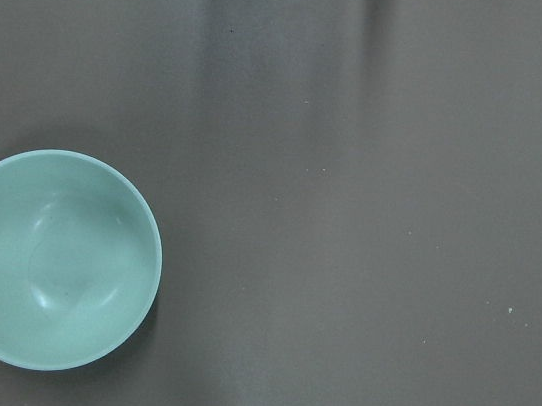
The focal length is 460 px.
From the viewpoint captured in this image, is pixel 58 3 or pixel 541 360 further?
pixel 541 360

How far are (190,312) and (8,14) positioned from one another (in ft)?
0.840

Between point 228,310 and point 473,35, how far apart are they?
286 mm

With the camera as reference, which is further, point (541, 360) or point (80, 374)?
point (541, 360)

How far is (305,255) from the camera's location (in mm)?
350

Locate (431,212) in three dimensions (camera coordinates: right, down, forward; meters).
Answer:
(0.124, 0.007, 0.362)

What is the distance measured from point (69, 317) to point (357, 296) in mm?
211

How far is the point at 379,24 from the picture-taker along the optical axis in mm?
362

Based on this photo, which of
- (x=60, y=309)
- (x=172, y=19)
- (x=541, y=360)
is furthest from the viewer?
(x=541, y=360)

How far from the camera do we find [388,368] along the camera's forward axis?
0.355m

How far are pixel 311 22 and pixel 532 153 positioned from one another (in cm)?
20.2

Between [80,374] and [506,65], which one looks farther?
[506,65]

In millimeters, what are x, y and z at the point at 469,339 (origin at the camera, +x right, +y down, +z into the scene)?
(153, 106, 363)

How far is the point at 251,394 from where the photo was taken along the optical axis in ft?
1.125

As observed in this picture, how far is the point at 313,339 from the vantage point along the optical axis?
13.75 inches

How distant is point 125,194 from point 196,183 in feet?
0.198

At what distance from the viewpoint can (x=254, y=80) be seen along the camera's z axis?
0.350 m

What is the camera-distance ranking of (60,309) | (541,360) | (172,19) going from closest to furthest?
(60,309) < (172,19) < (541,360)

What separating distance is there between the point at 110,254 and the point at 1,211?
76 millimetres

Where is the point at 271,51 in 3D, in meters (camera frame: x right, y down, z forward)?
(0.000, -0.115, 0.352)

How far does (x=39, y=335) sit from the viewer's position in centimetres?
30.6

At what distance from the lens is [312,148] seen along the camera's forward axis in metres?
0.353

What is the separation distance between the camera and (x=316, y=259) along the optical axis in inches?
13.83
